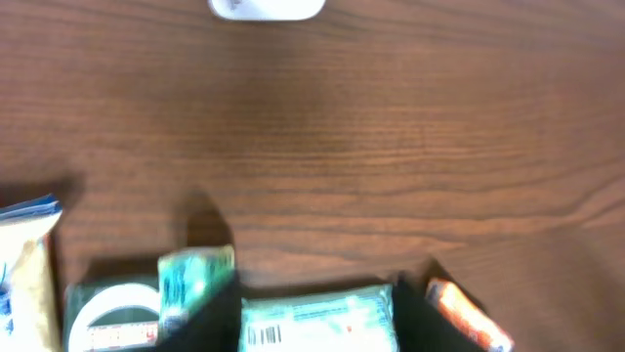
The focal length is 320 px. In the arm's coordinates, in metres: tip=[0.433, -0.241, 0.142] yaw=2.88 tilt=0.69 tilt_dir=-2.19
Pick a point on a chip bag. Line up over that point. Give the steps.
Chip bag: at (29, 328)
Where the gripper would land: (257, 257)
Offset right in the image ≈ -0.122 m
Offset up in the image ≈ -0.035 m
Image right, in the arm's axes = (cos(yaw), sin(yaw)) = (cos(2.88), sin(2.88)) = (-0.966, 0.259)
Image up, in the arm's axes = (-sin(yaw), cos(yaw)) = (-0.259, -0.966)
Move = offset right · image right + offset up · image up = -0.122 · (-0.966, 0.259) + (-0.035) · (-0.259, -0.966) = (0.127, 0.002) m
Goal = tip + move = (0.433, -0.241) + (0.127, 0.002) = (0.560, -0.239) m
Length of the move = √(0.127² + 0.002²) = 0.127 m
Lined up already (within 0.02 m)? 0.127 ≥ 0.02, so no
